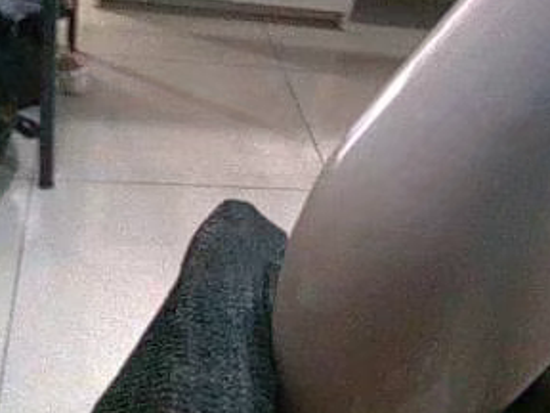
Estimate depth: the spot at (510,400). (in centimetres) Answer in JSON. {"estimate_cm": 6.3}
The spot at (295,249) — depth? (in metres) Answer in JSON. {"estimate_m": 0.065}
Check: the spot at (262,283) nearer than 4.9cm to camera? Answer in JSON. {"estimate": false}
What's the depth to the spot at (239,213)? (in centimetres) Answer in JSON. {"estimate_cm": 8.0}
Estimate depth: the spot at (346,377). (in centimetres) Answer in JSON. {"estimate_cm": 6.2}
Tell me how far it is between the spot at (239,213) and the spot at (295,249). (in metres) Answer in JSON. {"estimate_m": 0.017}
